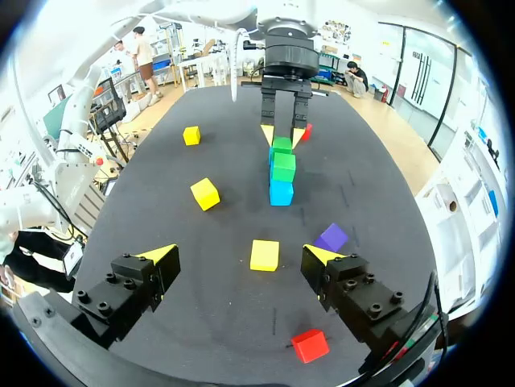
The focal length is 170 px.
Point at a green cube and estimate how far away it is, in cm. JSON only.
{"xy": [283, 167], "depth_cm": 22.3}
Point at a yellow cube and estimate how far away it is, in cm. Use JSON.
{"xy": [204, 191], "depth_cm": 23.7}
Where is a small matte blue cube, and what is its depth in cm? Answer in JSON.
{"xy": [282, 189], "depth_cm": 23.5}
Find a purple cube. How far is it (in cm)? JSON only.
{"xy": [333, 238], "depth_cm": 18.4}
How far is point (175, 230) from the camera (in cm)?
23.2
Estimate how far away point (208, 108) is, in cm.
48.6
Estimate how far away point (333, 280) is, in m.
0.06
